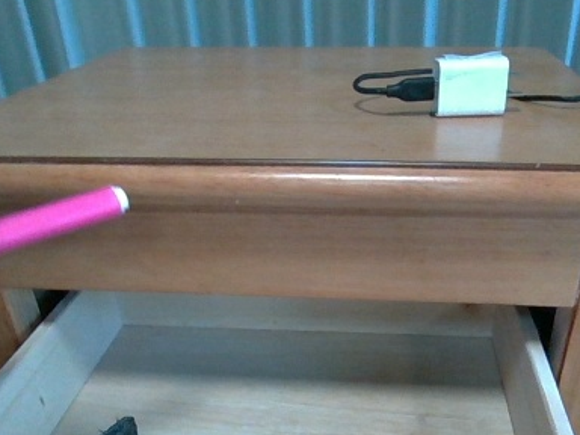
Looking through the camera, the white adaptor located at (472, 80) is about 15.7 inches away.
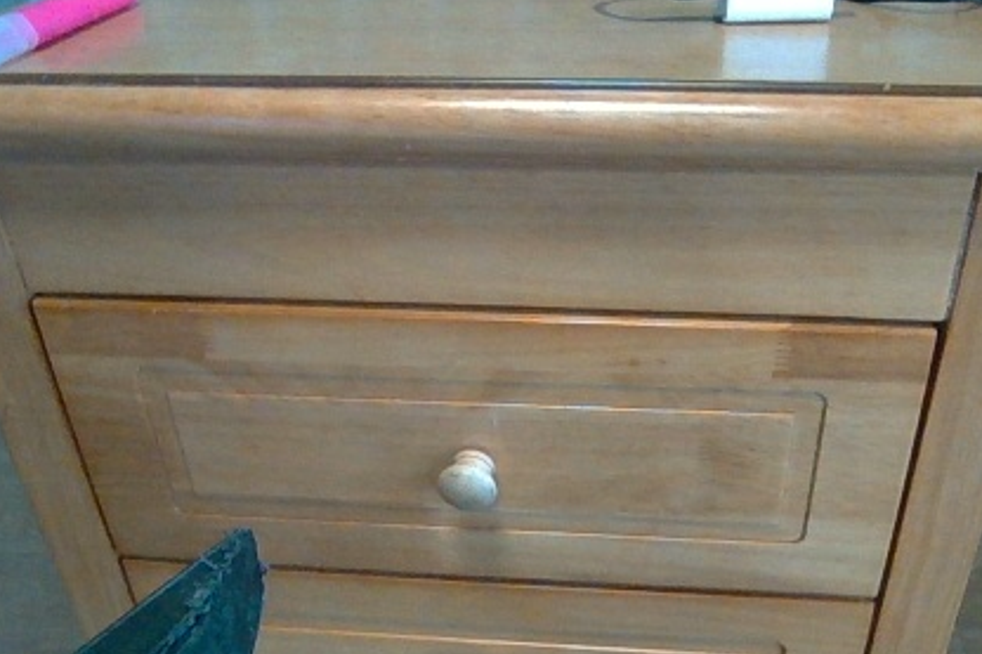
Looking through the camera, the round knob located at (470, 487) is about 16.0 inches away.
